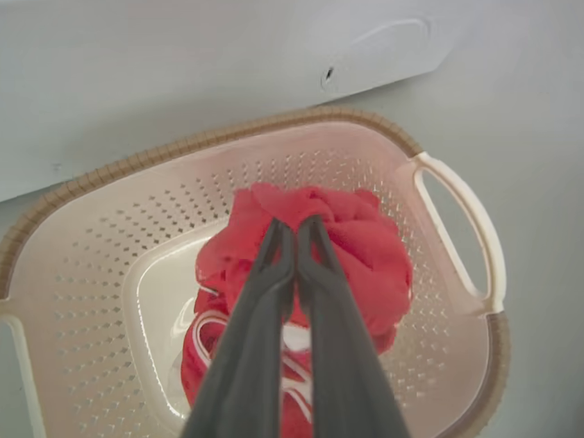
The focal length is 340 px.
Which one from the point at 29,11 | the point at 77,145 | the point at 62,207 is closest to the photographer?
the point at 29,11

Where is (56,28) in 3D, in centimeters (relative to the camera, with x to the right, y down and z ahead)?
(-12.8, -10.3, 18.0)

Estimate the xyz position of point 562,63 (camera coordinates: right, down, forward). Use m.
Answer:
(0.392, -0.225, 0.460)

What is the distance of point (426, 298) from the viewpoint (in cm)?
28.1

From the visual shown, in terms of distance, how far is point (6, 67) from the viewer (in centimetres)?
19.2

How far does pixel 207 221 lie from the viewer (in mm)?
354

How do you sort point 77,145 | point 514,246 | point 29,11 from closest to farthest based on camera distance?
point 29,11, point 77,145, point 514,246

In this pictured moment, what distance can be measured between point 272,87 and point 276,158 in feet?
0.251

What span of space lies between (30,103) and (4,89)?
0.067 feet

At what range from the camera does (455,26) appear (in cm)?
31.7

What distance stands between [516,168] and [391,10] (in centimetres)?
27.9

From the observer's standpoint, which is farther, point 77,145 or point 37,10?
point 77,145

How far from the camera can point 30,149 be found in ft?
0.910

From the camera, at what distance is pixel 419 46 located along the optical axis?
33.1 cm

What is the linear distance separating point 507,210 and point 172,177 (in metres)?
0.380

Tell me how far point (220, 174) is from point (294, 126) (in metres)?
0.075

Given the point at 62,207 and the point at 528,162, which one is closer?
the point at 62,207

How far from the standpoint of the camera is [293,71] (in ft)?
0.980

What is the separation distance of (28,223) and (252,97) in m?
0.201

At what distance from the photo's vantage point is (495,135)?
1.401ft

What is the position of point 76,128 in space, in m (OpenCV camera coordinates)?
(-0.171, -0.072, 0.271)

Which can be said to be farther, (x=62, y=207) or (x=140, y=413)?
(x=140, y=413)

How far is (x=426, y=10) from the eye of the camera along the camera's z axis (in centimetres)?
27.5
